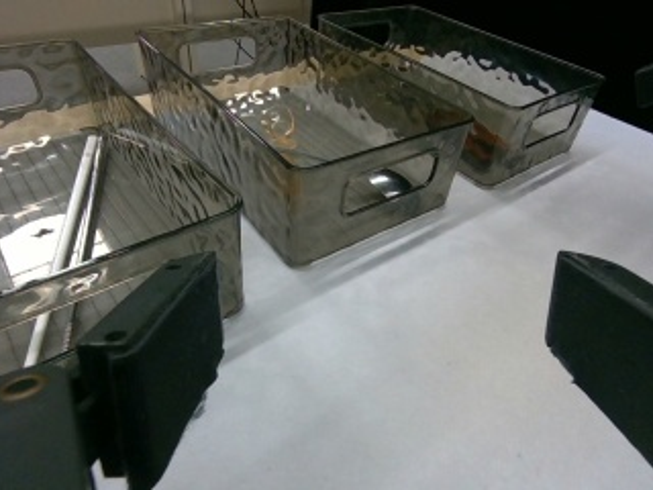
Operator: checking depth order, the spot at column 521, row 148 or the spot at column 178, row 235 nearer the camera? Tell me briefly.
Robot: The spot at column 178, row 235 is the nearer one.
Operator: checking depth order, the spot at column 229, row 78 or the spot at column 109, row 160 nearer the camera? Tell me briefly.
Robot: The spot at column 109, row 160 is the nearer one.
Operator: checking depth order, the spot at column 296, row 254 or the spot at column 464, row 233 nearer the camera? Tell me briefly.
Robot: The spot at column 296, row 254 is the nearer one.
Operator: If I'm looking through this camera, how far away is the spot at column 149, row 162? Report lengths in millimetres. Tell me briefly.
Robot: 308 mm from the camera.
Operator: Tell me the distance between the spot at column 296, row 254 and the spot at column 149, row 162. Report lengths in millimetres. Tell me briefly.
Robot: Straight line: 122 mm.
